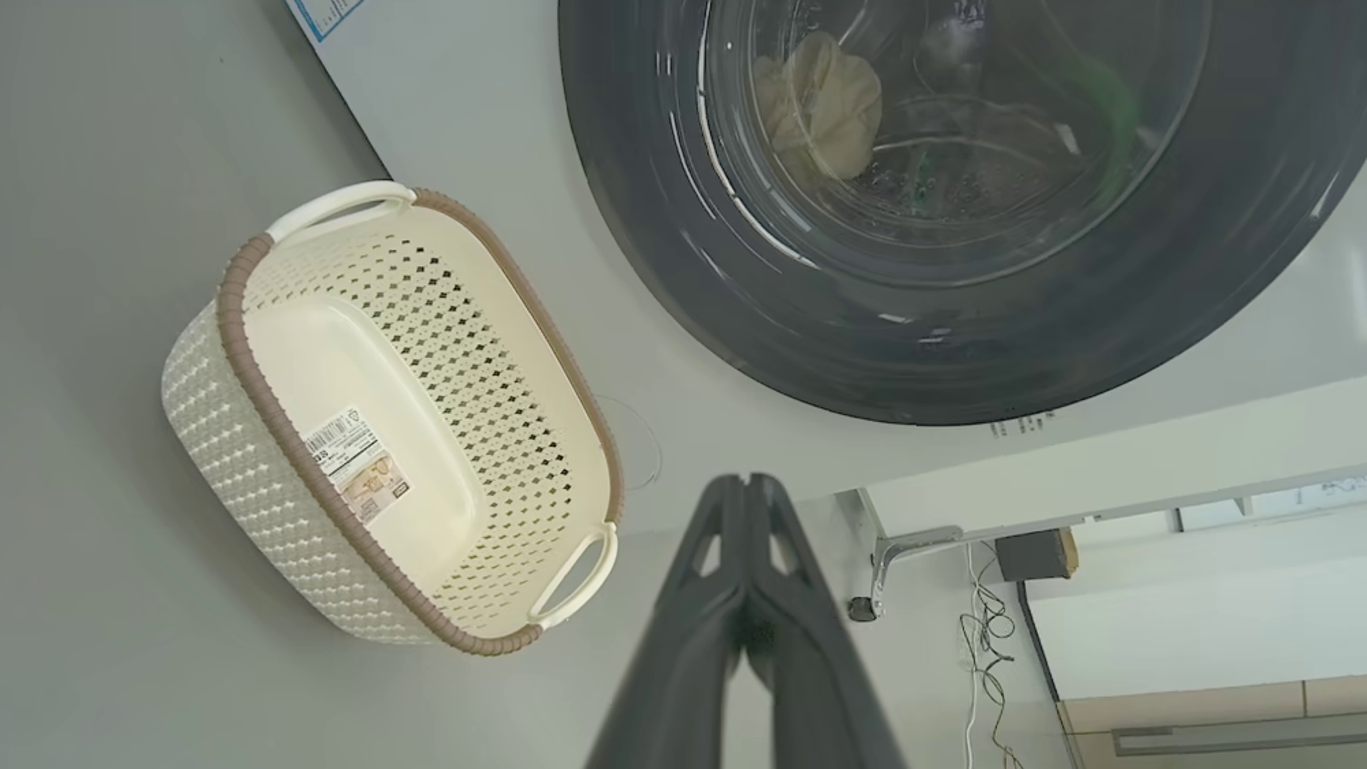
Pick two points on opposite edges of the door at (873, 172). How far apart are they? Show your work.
Actual size ≈ 45.0 cm
Endpoints: (585, 172), (1356, 172)
Apparent size = 1356 − 585 = 771 px
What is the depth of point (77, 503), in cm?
33.8
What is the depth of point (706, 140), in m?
0.46
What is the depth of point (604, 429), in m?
0.53
